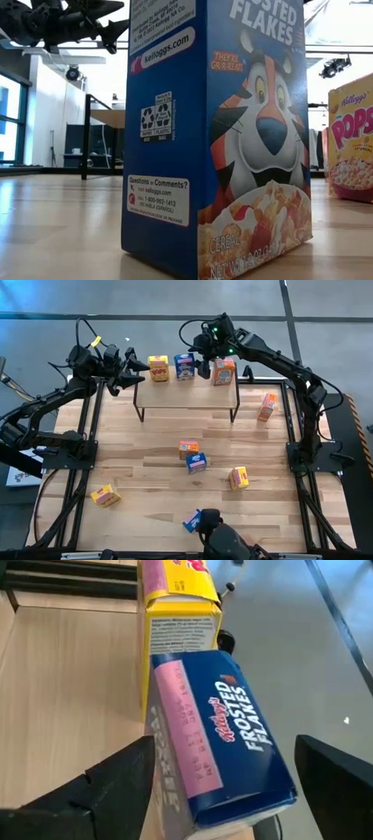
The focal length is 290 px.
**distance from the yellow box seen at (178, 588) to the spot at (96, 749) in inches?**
~5.5 inches.

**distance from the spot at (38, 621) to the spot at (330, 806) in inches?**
~11.6 inches.

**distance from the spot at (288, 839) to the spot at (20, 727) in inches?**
~48.1 inches.

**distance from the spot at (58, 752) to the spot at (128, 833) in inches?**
~6.3 inches.

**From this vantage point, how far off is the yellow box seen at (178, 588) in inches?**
~5.7 inches.

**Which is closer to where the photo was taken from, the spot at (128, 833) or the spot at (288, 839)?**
The spot at (128, 833).

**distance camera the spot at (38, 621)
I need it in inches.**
~11.2 inches.

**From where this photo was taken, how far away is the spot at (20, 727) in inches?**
~8.9 inches.

